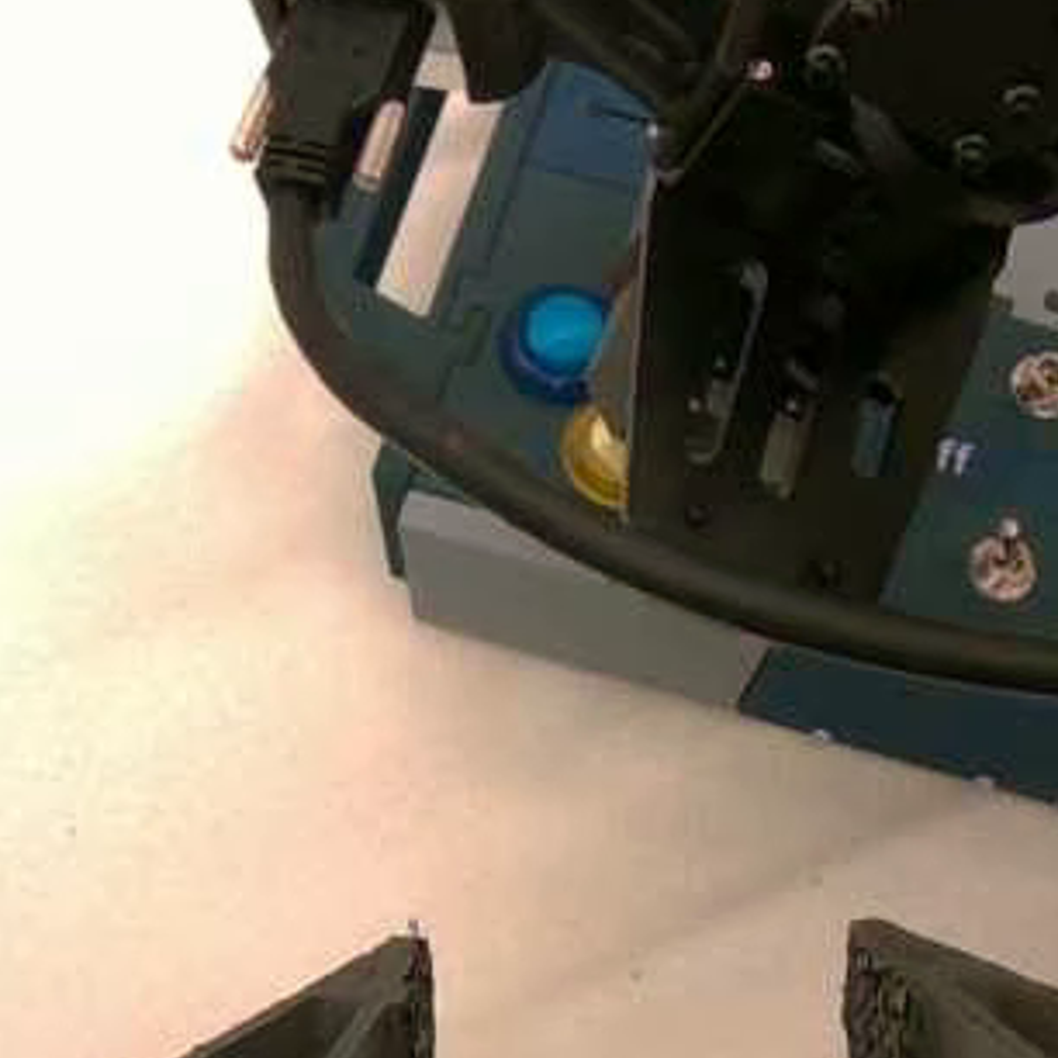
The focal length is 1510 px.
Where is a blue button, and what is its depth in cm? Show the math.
Location: (551, 337)
Edges: (534, 396), (566, 290)
Apparent span = √((566 − 534)² + (396 − 290)²) = 111 px
True span ≈ 2.9 cm
Distance = focal length × true span / apparent span = 1510 × 2.9 / 111 = 39.5 cm
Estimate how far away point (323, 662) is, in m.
0.458
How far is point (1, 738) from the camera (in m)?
0.450
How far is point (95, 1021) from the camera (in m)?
0.430
